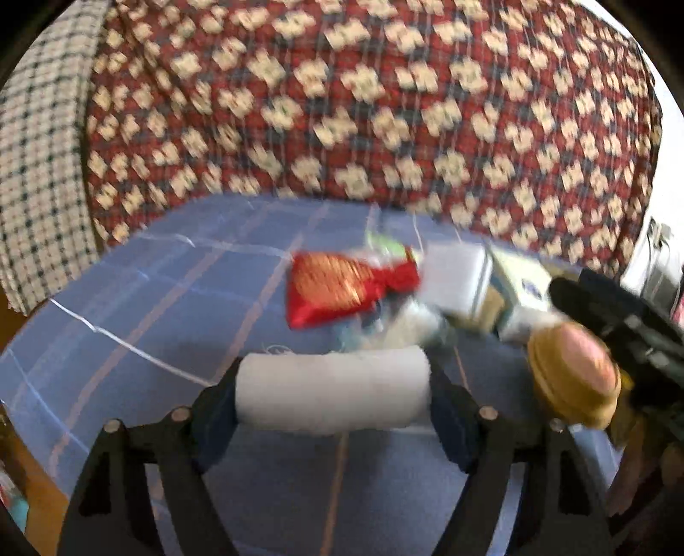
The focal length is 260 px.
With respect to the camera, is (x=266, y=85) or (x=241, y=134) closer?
(x=266, y=85)

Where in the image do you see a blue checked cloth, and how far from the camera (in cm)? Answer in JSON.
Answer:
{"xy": [171, 333], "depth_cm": 18.5}

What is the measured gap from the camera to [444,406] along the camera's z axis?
3.20 inches

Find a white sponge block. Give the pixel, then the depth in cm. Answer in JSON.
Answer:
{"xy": [455, 278], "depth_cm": 18.9}

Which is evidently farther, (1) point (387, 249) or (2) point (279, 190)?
(2) point (279, 190)

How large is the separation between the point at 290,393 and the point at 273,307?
150mm

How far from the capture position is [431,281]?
21.0cm

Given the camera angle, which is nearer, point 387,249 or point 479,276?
point 479,276

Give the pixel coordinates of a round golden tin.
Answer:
[572,380]

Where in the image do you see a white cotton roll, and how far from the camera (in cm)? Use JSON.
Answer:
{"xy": [332, 386], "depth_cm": 9.0}

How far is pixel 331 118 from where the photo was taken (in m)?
0.410

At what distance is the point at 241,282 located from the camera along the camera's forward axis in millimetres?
256

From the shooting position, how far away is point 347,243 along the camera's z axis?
1.167 ft

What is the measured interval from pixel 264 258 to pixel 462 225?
445 millimetres

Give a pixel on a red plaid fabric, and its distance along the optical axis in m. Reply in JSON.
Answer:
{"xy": [364, 107], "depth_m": 0.389}

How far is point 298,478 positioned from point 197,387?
0.090 meters

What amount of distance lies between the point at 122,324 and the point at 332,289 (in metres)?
0.197

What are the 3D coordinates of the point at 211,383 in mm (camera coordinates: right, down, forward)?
(-85, 62, 158)

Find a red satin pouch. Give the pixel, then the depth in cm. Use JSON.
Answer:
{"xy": [342, 293], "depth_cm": 21.0}

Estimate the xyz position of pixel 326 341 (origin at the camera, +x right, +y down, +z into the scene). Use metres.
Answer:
(-0.006, 0.039, 0.206)

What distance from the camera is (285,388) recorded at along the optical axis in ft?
0.292

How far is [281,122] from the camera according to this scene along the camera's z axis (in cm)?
42.2

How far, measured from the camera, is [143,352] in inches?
6.42
